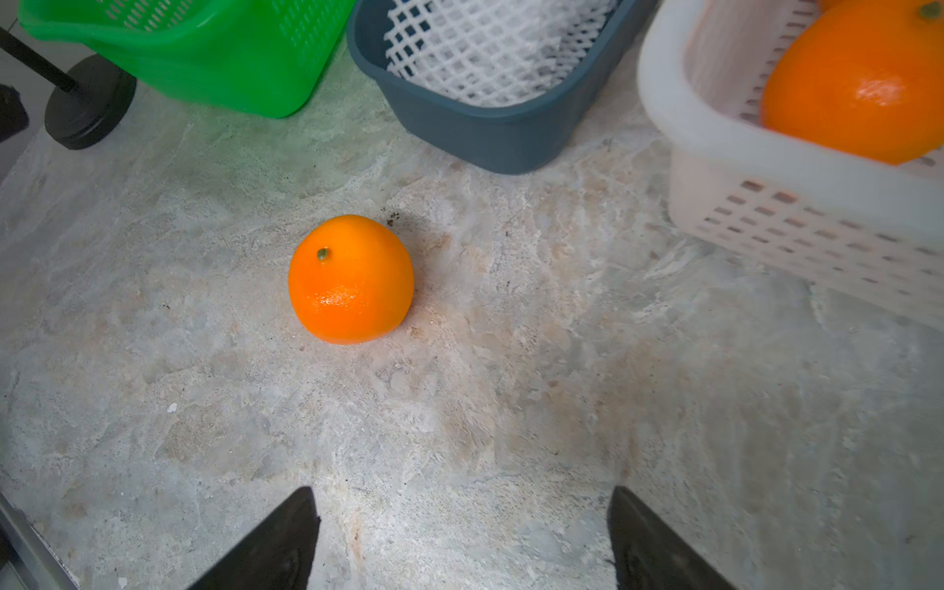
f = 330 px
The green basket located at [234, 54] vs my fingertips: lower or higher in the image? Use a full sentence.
The green basket located at [234, 54] is higher in the image.
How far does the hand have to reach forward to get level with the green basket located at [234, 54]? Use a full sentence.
Looking down the gripper's axis, the fingertips are behind the green basket located at [234, 54] by 9.1 in.
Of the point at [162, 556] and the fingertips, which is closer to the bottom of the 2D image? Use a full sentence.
The point at [162, 556] is nearer the bottom of the 2D image than the fingertips.
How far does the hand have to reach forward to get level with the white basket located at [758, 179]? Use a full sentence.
Looking down the gripper's axis, the fingertips are behind the white basket located at [758, 179] by 1.7 in.
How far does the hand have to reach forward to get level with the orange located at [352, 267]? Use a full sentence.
Looking down the gripper's axis, the fingertips are behind the orange located at [352, 267] by 4.5 in.
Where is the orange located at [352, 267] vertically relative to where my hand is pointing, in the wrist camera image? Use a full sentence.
Aligning the fingers with the orange located at [352, 267], as seen in the wrist camera, takes a vertical move of 1.0 in up.
